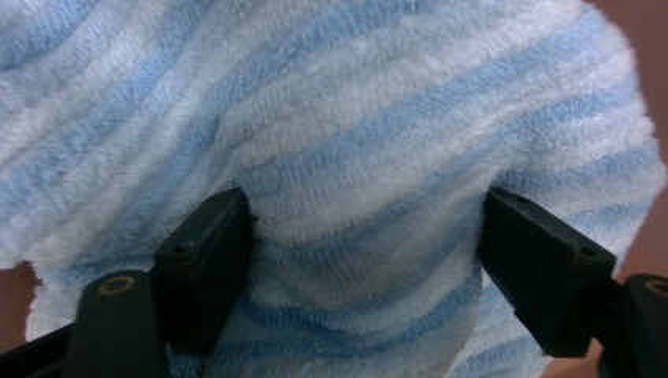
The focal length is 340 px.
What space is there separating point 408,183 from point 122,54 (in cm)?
8.1

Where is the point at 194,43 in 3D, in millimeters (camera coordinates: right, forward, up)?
(-36, 88, 38)

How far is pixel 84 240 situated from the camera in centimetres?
9.0

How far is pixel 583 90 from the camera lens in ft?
0.300

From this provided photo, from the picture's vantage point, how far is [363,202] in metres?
0.084

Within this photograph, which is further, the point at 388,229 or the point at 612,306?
the point at 388,229

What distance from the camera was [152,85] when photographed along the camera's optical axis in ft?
0.294

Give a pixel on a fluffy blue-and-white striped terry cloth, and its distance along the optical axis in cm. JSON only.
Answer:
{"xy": [378, 133], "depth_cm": 8.2}

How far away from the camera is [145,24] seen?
3.45 inches

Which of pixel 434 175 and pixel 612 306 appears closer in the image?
pixel 612 306

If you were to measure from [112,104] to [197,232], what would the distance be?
0.045 metres

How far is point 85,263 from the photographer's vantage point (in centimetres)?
9.2

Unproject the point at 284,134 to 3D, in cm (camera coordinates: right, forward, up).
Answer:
(-1.2, 8.3, 1.3)

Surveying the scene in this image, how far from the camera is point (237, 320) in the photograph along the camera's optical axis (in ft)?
0.305

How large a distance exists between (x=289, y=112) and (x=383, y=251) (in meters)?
0.042

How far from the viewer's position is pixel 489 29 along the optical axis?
0.085 meters
